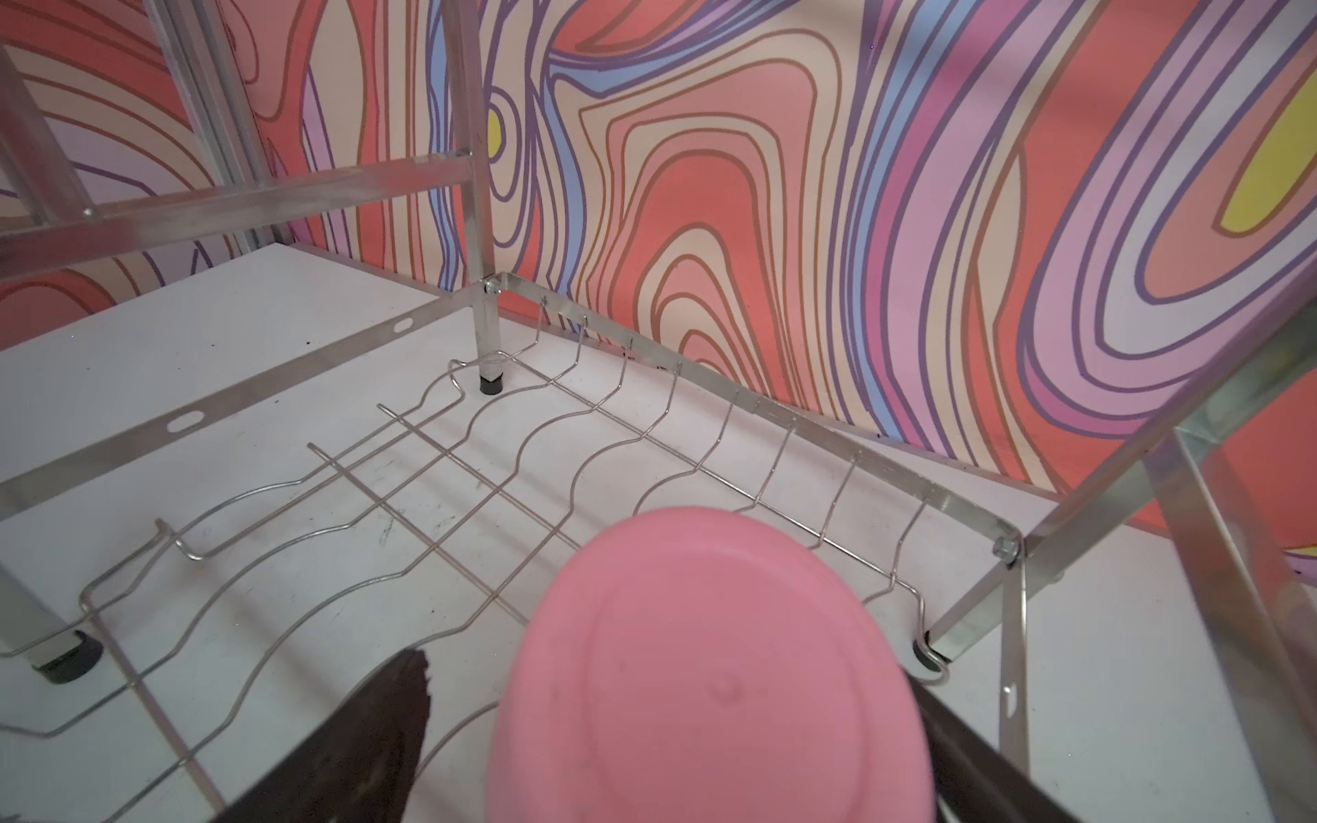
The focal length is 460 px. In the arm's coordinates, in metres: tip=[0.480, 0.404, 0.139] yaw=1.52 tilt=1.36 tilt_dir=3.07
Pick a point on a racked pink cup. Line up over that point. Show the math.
Racked pink cup: at (706, 693)
Spot straight below the gripper: (626, 672)
Error right in the image ≈ 0.009 m
Error up in the image ≈ -0.015 m
Image right, in the arm's axes = (cos(yaw), sin(yaw)) = (cos(1.52), sin(1.52)) = (0.051, 0.999)
Image up, in the arm's axes = (-sin(yaw), cos(yaw)) = (-0.999, 0.051)
Move = error right × image right + error up × image up = 0.009 × (0.051, 0.999) + (-0.015) × (-0.999, 0.051) = (0.015, 0.008) m
New position = tip + move = (0.480, 0.404) + (0.015, 0.008) = (0.495, 0.412) m
Length of the move = √(0.015² + 0.008²) = 0.017 m
Lined up to begin with (within 0.02 m)? 0.017 < 0.02, so yes
